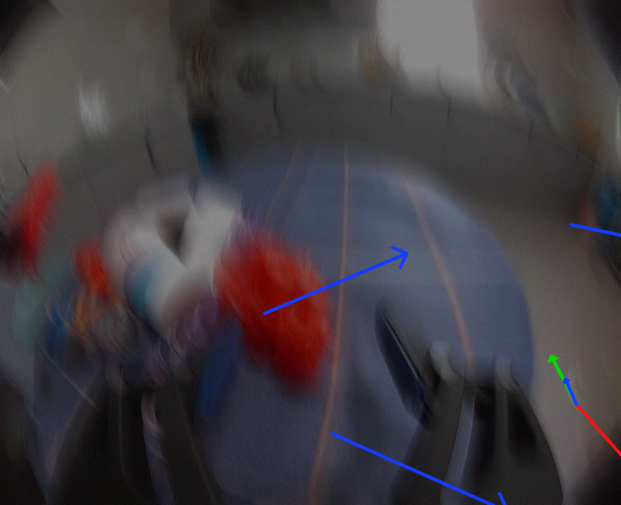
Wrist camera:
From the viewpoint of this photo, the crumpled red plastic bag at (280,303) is 14 cm away.
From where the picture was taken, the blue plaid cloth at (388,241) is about 23 cm away.
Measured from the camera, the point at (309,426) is 11 cm away.
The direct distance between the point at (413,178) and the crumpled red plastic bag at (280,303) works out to 31 cm.
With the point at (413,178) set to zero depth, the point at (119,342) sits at -21 cm.
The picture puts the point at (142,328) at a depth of 15 cm.
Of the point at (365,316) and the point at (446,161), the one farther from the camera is the point at (446,161).
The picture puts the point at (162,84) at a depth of 138 cm.
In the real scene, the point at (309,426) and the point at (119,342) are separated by 15 cm, point to point.
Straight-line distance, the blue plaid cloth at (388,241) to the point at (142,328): 24 cm.
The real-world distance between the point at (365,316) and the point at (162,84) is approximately 231 cm.
